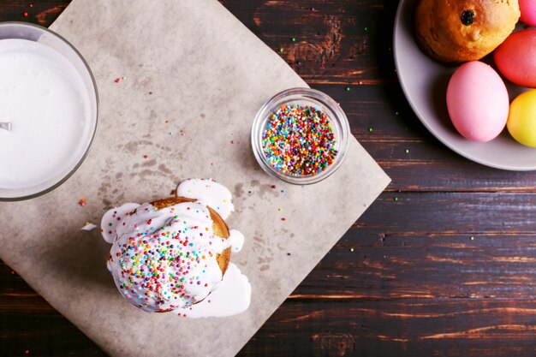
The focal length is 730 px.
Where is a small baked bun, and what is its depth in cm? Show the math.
Location: (166, 252)
Opposite edges: (110, 252), (229, 255)
Span in the image = sqrt((229 - 110)**2 + (255 - 252)**2) = 119 px
Real span ~ 7.8 cm
Depth = focal length * real span / span in the image = 730 * 7.8 / 119 = 47.8 cm
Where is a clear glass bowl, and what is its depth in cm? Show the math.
Location: (302, 101)
Opposite edges: (252, 142), (347, 120)
Span in the image = sqrt((347 - 252)**2 + (142 - 120)**2) = 98 px
Real span ~ 7.0 cm
Depth = focal length * real span / span in the image = 730 * 7.0 / 98 = 52.1 cm
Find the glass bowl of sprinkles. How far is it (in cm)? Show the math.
Location: (300, 136)
Opposite edges: (253, 148), (348, 122)
Span in the image = sqrt((348 - 253)**2 + (148 - 122)**2) = 98 px
Real span ~ 7.1 cm
Depth = focal length * real span / span in the image = 730 * 7.1 / 98 = 52.9 cm
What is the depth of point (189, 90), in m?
0.527
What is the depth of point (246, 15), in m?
0.532
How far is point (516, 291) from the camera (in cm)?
54.5
